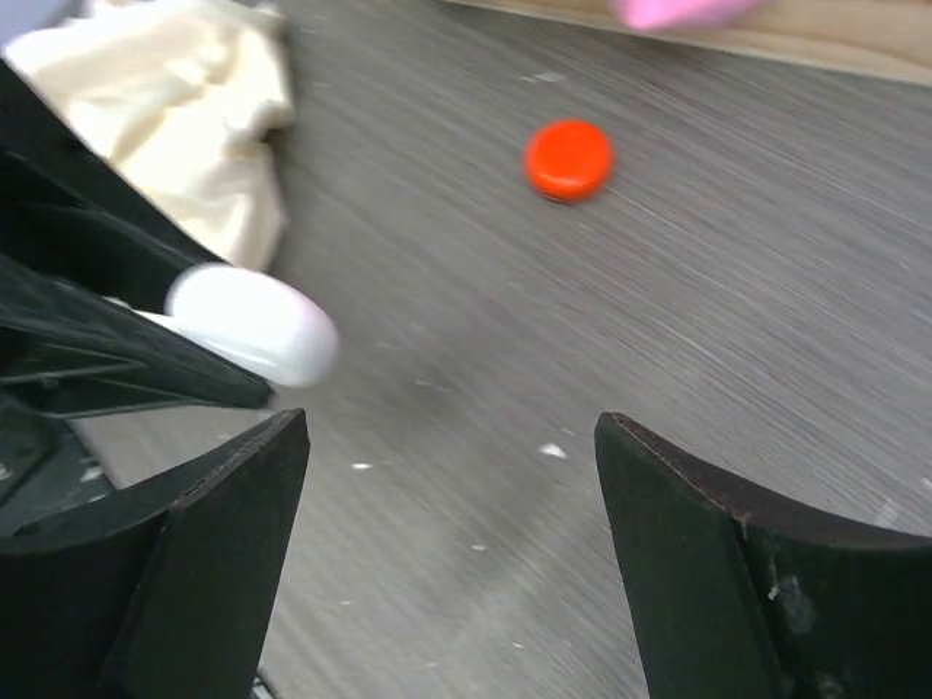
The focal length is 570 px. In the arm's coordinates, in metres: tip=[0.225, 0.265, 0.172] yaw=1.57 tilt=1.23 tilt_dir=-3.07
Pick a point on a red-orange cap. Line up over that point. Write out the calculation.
Red-orange cap: pixel (571, 156)
Going straight down, the gripper lands at: (520, 493)
Gap right in the image: about 0.040 m
Gap up in the image: about 0.184 m
Image right, in the arm's axes = (cos(yaw), sin(yaw)) = (cos(1.57), sin(1.57)) = (0.001, 1.000)
Image up, in the arm's axes = (-sin(yaw), cos(yaw)) = (-1.000, 0.001)
Move = gap right * image right + gap up * image up = 0.040 * (0.001, 1.000) + 0.184 * (-1.000, 0.001) = (-0.184, 0.040) m
Target = tip + move = (0.225, 0.265) + (-0.184, 0.040) = (0.041, 0.305) m
Length of the move = sqrt((-0.184)^2 + 0.040^2) = 0.188 m
Lined up before moving (within 0.02 m)? 0.188 >= 0.02, so no
